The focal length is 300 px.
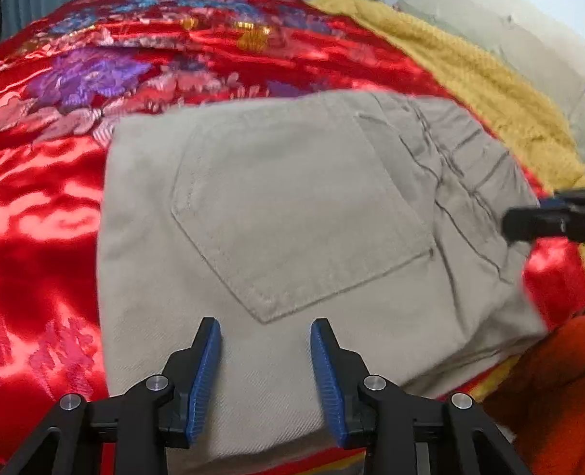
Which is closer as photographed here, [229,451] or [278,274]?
[229,451]

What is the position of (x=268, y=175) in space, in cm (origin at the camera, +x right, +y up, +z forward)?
(-1.4, 3.7, 17.2)

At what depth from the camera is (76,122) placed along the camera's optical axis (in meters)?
0.21

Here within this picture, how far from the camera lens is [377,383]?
7.6cm

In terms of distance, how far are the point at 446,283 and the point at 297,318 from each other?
9.0 centimetres

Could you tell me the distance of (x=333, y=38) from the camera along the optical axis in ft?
1.93

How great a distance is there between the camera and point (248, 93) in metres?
0.31

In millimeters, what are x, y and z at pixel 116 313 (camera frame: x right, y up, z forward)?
(-77, -33, 112)

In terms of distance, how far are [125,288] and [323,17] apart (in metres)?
1.07

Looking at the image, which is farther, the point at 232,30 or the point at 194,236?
the point at 232,30

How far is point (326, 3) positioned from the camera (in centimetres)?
125.3

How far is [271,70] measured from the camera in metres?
0.37

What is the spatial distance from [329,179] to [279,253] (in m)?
0.06

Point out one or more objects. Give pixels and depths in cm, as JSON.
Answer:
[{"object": "yellow blanket", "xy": [483, 85], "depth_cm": 68.9}]

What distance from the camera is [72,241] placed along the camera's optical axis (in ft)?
0.47

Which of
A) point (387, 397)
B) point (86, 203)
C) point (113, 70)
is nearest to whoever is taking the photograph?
point (387, 397)

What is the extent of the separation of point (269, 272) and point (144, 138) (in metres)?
0.14

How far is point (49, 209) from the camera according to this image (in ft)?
0.50
